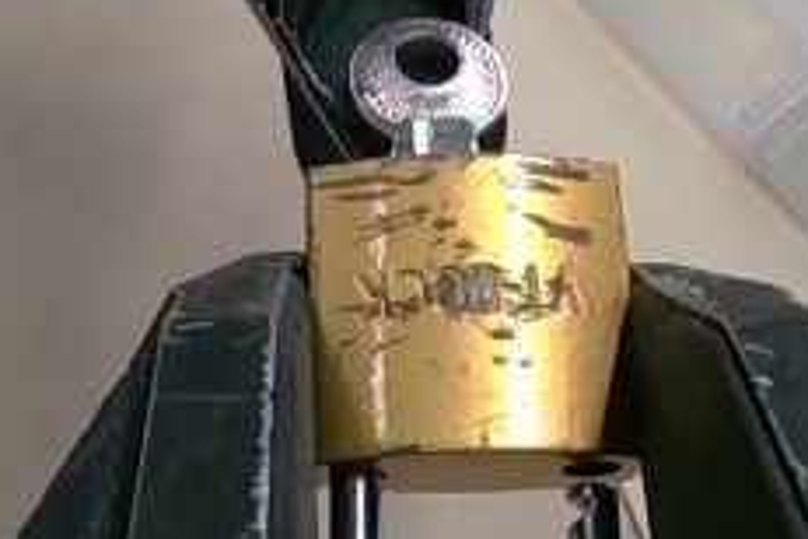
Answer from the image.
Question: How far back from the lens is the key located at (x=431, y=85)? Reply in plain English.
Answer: Relative to the camera, the key located at (x=431, y=85) sits at a depth of 11.6 centimetres.

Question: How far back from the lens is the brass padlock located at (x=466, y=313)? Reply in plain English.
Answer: Relative to the camera, the brass padlock located at (x=466, y=313) sits at a depth of 9.4 centimetres.

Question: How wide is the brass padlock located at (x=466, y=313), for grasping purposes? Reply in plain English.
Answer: The estimated width of the brass padlock located at (x=466, y=313) is 2.2 centimetres.

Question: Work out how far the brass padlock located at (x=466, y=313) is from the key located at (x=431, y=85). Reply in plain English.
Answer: Measured point to point, the brass padlock located at (x=466, y=313) and the key located at (x=431, y=85) are 2.9 centimetres apart.

